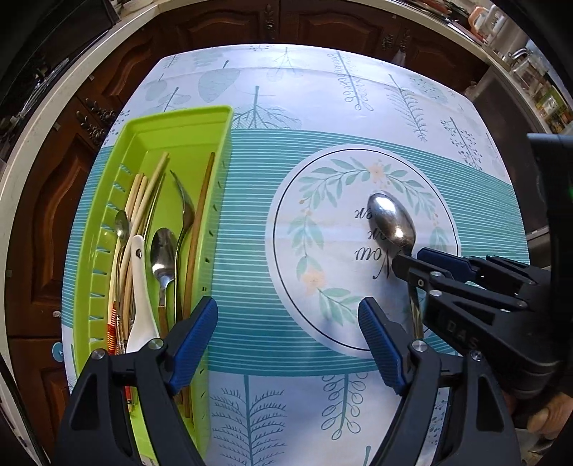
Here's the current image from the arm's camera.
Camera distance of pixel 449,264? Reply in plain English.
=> The distance from the camera to pixel 449,264 is 5.4 inches.
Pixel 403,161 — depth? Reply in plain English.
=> As far as I can tell, pixel 403,161 is 8.1 inches from the camera.
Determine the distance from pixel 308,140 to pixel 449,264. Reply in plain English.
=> Pixel 449,264 lies at a distance from pixel 308,140 of about 6.9 inches.
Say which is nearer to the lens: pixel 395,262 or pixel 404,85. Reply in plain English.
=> Pixel 395,262 and pixel 404,85 differ in depth, and the closer of them is pixel 395,262.
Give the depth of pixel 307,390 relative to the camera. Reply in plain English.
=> The distance from the camera to pixel 307,390 is 5.8 inches.
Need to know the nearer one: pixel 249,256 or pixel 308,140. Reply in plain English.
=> In this photo, of pixel 249,256 and pixel 308,140, the one closer to the camera is pixel 249,256.
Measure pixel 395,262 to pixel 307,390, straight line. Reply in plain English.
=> The actual distance between pixel 395,262 and pixel 307,390 is close to 4.9 inches.
